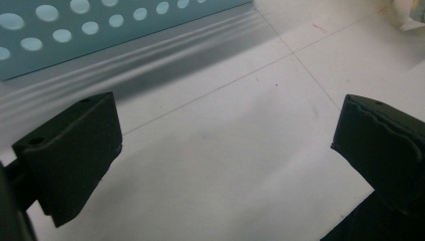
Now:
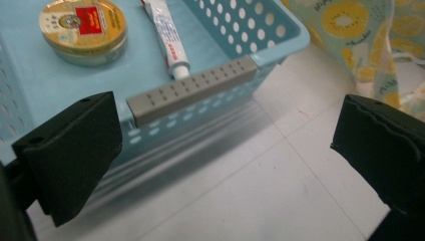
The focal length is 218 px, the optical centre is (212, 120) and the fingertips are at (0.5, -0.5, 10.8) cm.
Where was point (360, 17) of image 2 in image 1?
out of view
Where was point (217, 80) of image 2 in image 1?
out of view
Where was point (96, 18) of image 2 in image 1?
out of view
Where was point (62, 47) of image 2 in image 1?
out of view
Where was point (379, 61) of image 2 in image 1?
out of view
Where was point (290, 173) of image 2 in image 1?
[296, 92]
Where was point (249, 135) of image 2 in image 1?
[246, 46]
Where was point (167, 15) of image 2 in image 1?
out of view
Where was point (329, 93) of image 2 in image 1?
[354, 8]
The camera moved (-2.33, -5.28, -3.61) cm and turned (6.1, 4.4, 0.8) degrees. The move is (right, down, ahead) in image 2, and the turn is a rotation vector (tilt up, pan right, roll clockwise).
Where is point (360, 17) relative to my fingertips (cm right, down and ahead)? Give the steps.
Match in image 1: out of view, so can't triangulate
Depth by eye ≈ 23.5 cm
Right of the camera ≈ 16.1 cm
Down from the camera ≈ -11.2 cm
From the fingertips = (right, down, depth) − fingertips = (16.1, -11.2, 23.5) − (0.5, -0.5, 10.8) = (15.6, -10.7, 12.7) cm
Would closing now pinch that exact spot? no
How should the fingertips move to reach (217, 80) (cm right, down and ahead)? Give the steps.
Match in image 1: out of view, so can't triangulate
Depth by eye ≈ 12.6 cm
Right of the camera = (x − centre x) × depth ÷ focal length = (217 − 212) × 12.6 ÷ 218 = 0.3 cm
Down from the camera = (y − centre y) × depth ÷ focal length = (80 − 120) × 12.6 ÷ 218 = -2.3 cm
From the fingertips = (right, down, depth) − fingertips = (0.3, -2.3, 12.6) − (0.5, -0.5, 10.8) = (-0.2, -1.8, 1.8) cm
Would closing now pinch that exact spot? no
